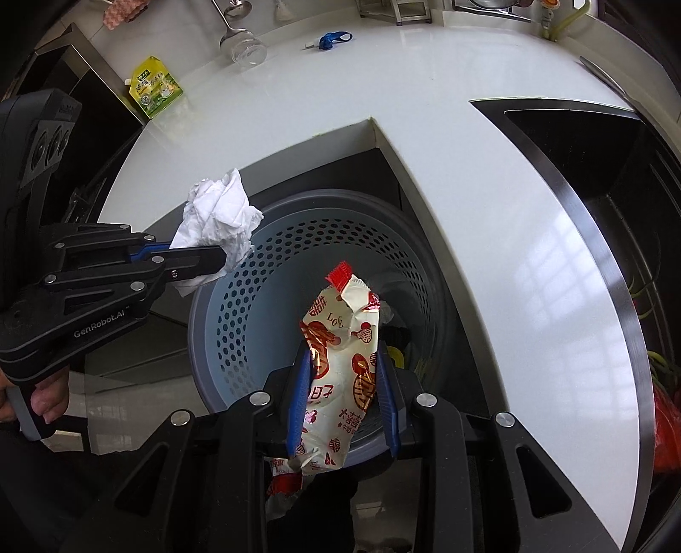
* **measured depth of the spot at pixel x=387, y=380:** 8.9 centimeters
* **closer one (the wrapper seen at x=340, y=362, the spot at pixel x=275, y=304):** the wrapper seen at x=340, y=362
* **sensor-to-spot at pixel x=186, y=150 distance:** 26.7 centimeters
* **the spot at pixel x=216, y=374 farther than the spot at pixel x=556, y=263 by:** 13.7 centimeters
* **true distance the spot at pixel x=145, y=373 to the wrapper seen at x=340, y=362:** 123.5 centimeters
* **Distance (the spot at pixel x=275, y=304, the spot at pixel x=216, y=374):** 15.2 centimeters
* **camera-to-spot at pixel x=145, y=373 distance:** 88.8 centimeters
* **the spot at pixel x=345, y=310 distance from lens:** 10.6 centimeters
